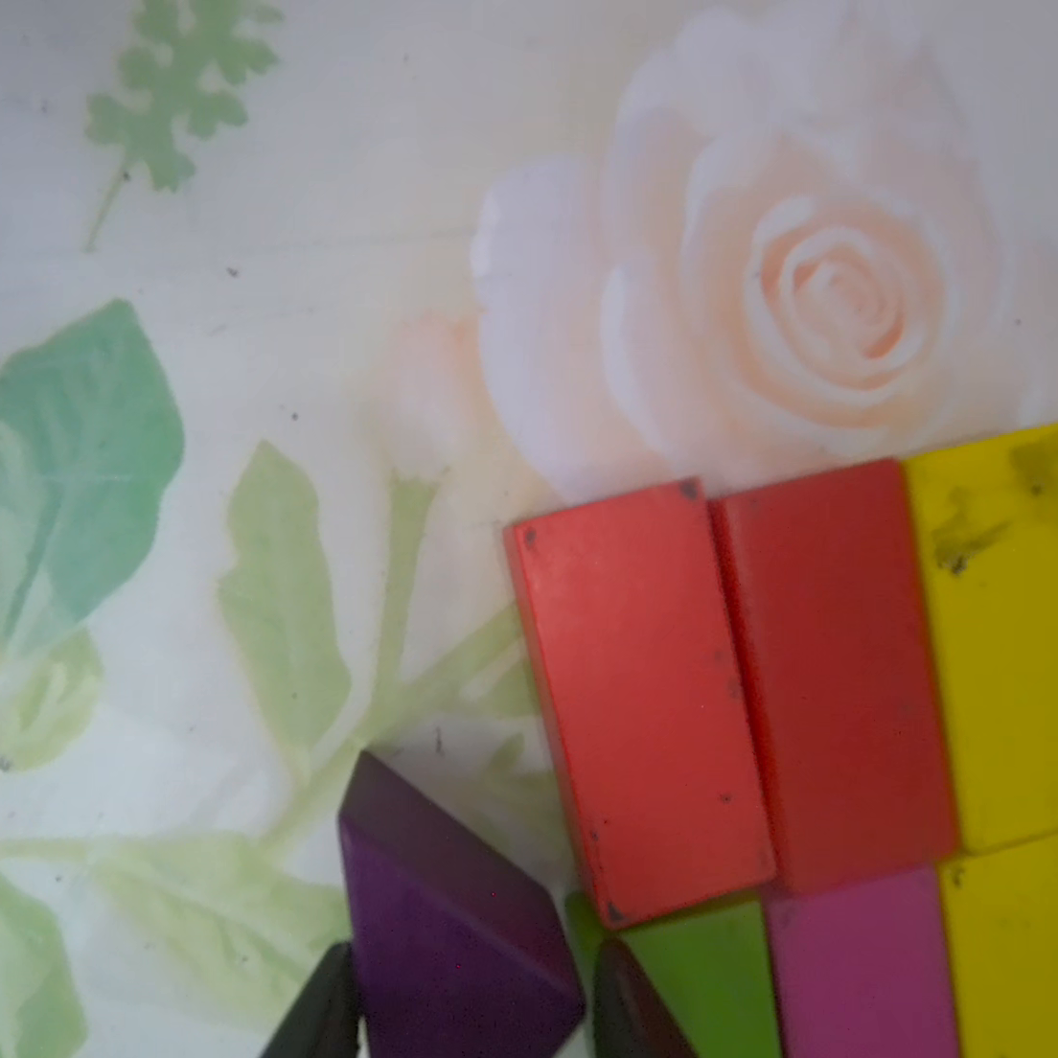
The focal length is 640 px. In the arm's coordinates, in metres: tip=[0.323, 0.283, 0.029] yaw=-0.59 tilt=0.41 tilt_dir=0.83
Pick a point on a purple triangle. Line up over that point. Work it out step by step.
Purple triangle: pixel (470, 988)
Spot straight below the gripper: (479, 968)
Offset right in the picture ≈ -0.002 m
Offset up in the picture ≈ 0.006 m (measured in the arm's xy plane; from this camera angle, the point appears below the landing spot)
Picture right, in the arm's axes = (cos(yaw), sin(yaw)) = (cos(-0.59), sin(-0.59)) = (0.831, -0.556)
Picture up, in the arm's axes = (-sin(yaw), cos(yaw)) = (0.556, 0.831)
Move = offset right * picture right + offset up * picture up = -0.002 * (0.831, -0.556) + 0.006 * (0.556, 0.831) = (0.002, 0.006) m
New position = tip + move = (0.323, 0.283) + (0.002, 0.006) = (0.325, 0.289) m
Distance to move = sqrt(0.002^2 + 0.006^2) = 0.006 m
Lined up already (within 0.02 m)? 0.006 < 0.02, so yes
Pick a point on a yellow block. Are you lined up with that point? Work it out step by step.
Yellow block: pixel (1006, 505)
Spot straight below the gripper: (479, 968)
Offset right in the picture ≈ 0.081 m
Offset up in the picture ≈ 0.065 m
Picture right, in the arm's axes = (cos(yaw), sin(yaw)) = (cos(-0.59), sin(-0.59)) = (0.831, -0.556)
Picture up, in the arm's axes = (-sin(yaw), cos(yaw)) = (0.556, 0.831)
Move = offset right * picture right + offset up * picture up = 0.081 * (0.831, -0.556) + 0.065 * (0.556, 0.831) = (0.103, 0.009) m
New position = tip + move = (0.323, 0.283) + (0.103, 0.009) = (0.426, 0.292) m
Distance to move = sqrt(0.103^2 + 0.009^2) = 0.103 m
Lined up (within 0.02 m)? 0.103 >= 0.02, so no
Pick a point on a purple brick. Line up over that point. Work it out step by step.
Purple brick: pixel (860, 940)
Spot straight below the gripper: (479, 968)
Offset right in the picture ≈ 0.061 m
Offset up in the picture ≈ 0.000 m
Picture right, in the arm's axes = (cos(yaw), sin(yaw)) = (cos(-0.59), sin(-0.59)) = (0.831, -0.556)
Picture up, in the arm's axes = (-sin(yaw), cos(yaw)) = (0.556, 0.831)
Move = offset right * picture right + offset up * picture up = 0.061 * (0.831, -0.556) + 0.000 * (0.556, 0.831) = (0.051, -0.034) m
New position = tip + move = (0.323, 0.283) + (0.051, -0.034) = (0.374, 0.249) m
Distance to move = sqrt(0.051^2 + (-0.034)^2) = 0.061 m
Lined up already (within 0.02 m)? 0.061 >= 0.02, so no
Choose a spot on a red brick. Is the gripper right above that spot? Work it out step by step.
Red brick: pixel (617, 577)
Spot straight below the gripper: (479, 968)
Offset right in the picture ≈ 0.020 m
Offset up in the picture ≈ 0.054 m
Picture right, in the arm's axes = (cos(yaw), sin(yaw)) = (cos(-0.59), sin(-0.59)) = (0.831, -0.556)
Picture up, in the arm's axes = (-sin(yaw), cos(yaw)) = (0.556, 0.831)
Move = offset right * picture right + offset up * picture up = 0.020 * (0.831, -0.556) + 0.054 * (0.556, 0.831) = (0.047, 0.034) m
New position = tip + move = (0.323, 0.283) + (0.047, 0.034) = (0.370, 0.317) m
Distance to move = sqrt(0.047^2 + 0.034^2) = 0.058 m
Lined up (within 0.02 m)? 0.058 >= 0.02, so no
